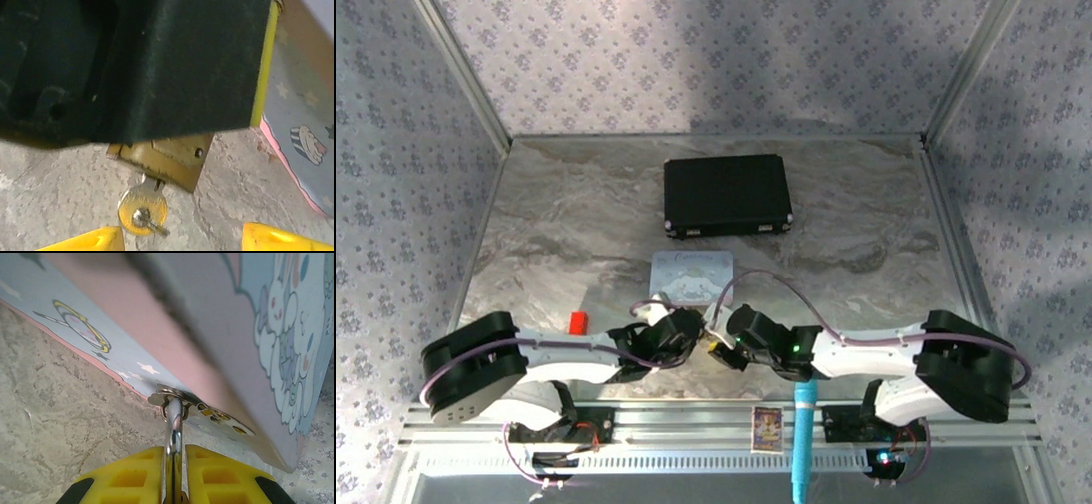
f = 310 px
point x=179, y=179 depth (from camera): 8.9 cm.
point x=78, y=31 camera range: 5.3 cm.
depth to point x=131, y=73: 5.3 cm.
depth at point x=259, y=187: 14.1 cm.
point x=111, y=203 distance to camera: 13.8 cm.
less depth (point x=65, y=176 vs point x=150, y=192): Point x=150, y=192.
range point x=111, y=203 to point x=65, y=176: 2.4 cm.
